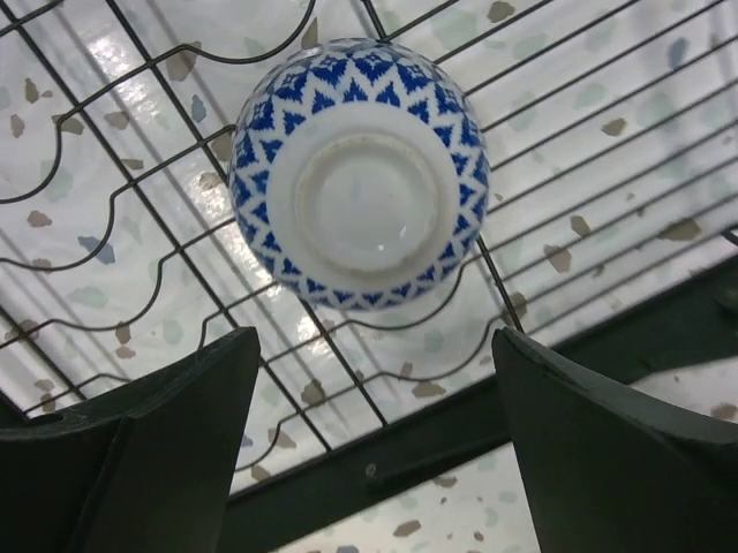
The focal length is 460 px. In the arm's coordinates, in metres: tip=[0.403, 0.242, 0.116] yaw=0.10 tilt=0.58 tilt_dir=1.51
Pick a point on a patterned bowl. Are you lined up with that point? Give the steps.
Patterned bowl: pixel (358, 179)
Going straight down, the gripper lands at: (366, 303)
Offset right in the picture ~ -0.004 m
Offset up in the picture ~ 0.050 m
Picture right, in the arm's axes = (cos(yaw), sin(yaw)) = (cos(0.10), sin(0.10)) = (0.995, 0.100)
Picture up, in the arm's axes = (-sin(yaw), cos(yaw)) = (-0.100, 0.995)
Move = offset right * picture right + offset up * picture up = -0.004 * (0.995, 0.100) + 0.050 * (-0.100, 0.995) = (-0.009, 0.049) m
Goal = tip + move = (0.403, 0.242) + (-0.009, 0.049) = (0.394, 0.291) m
Distance to move = sqrt((-0.009)**2 + 0.049**2) = 0.050 m
Lined up (within 0.02 m)? 0.050 >= 0.02, so no
